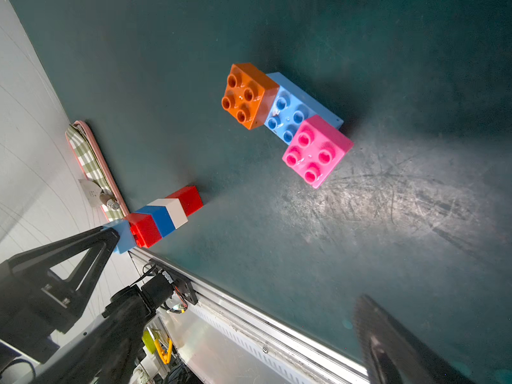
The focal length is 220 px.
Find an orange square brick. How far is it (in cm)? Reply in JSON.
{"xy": [250, 93], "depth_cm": 15.3}
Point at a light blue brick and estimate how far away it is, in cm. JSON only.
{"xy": [295, 107], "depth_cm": 15.6}
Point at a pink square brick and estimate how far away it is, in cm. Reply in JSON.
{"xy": [319, 146], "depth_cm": 13.5}
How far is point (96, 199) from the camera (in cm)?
64.1
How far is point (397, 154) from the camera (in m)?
0.143
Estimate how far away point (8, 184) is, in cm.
55.4
